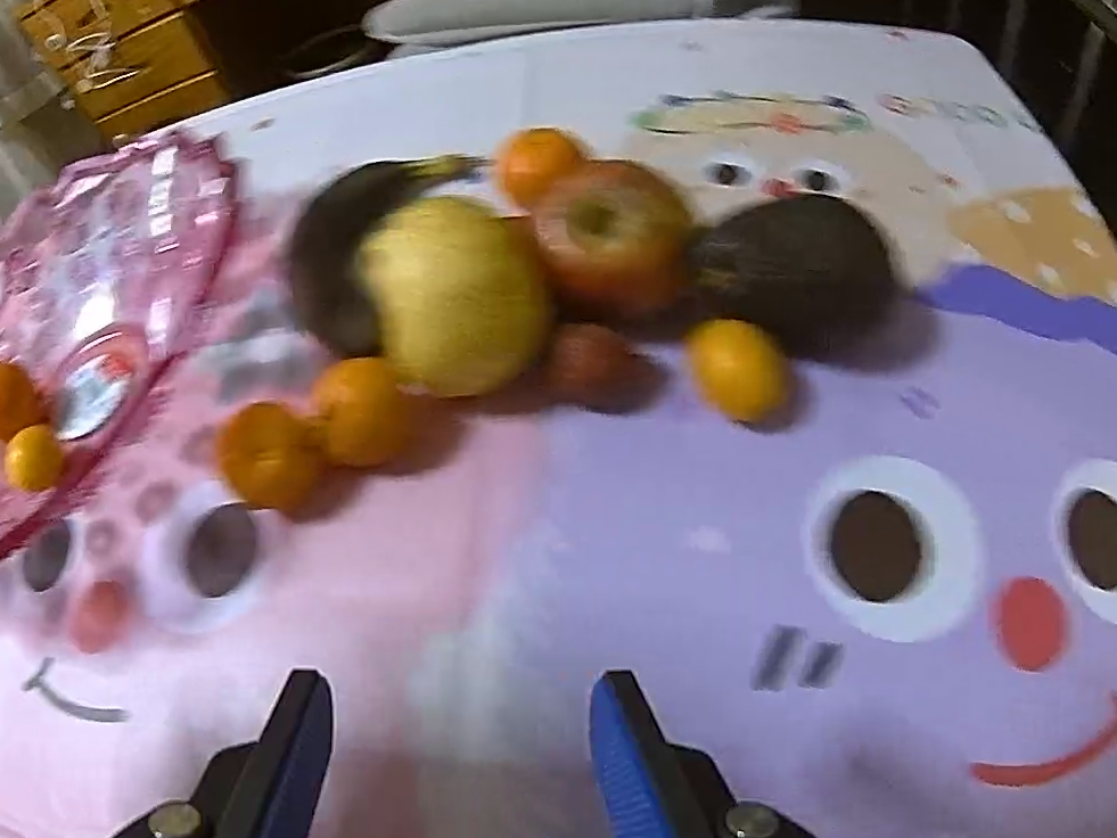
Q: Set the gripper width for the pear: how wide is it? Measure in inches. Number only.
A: 2.3
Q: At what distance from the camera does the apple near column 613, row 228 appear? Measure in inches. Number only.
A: 9.0
